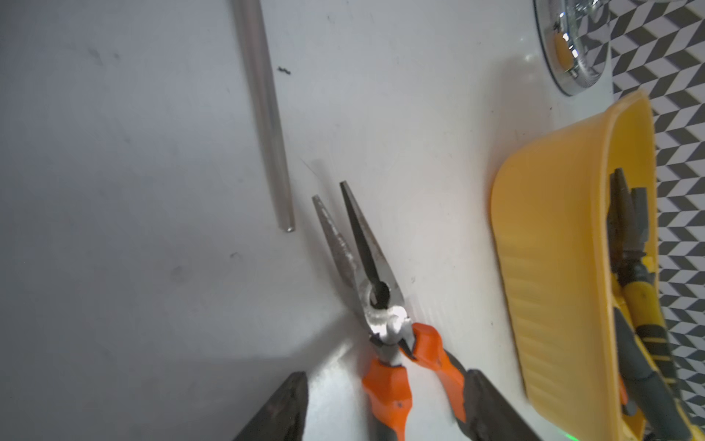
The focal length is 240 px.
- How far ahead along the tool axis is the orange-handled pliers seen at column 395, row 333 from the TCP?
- 2.2 centimeters
